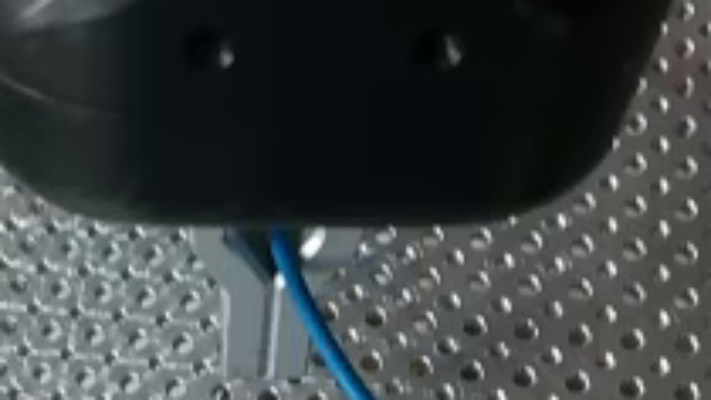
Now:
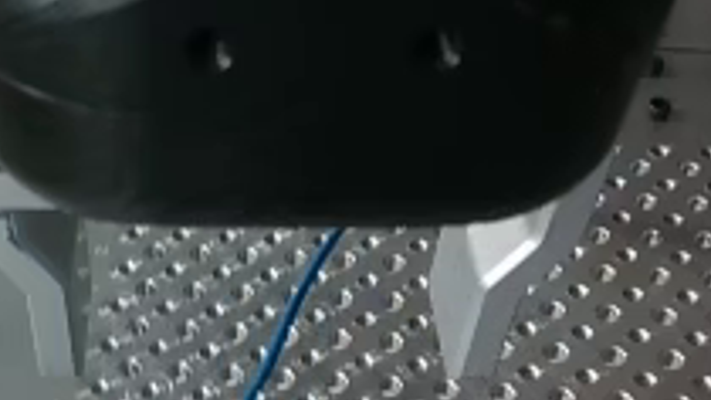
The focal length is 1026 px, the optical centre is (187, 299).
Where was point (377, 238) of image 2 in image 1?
hidden
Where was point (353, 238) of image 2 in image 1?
hidden
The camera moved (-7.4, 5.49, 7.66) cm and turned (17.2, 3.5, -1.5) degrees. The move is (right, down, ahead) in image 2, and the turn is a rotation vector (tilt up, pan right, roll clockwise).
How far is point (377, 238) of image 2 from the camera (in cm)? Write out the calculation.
In image 1: hidden, so can't triangulate
Depth by eye ≈ 42.6 cm
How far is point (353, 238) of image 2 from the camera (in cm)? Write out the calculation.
In image 1: hidden, so can't triangulate
Depth by eye ≈ 42.7 cm
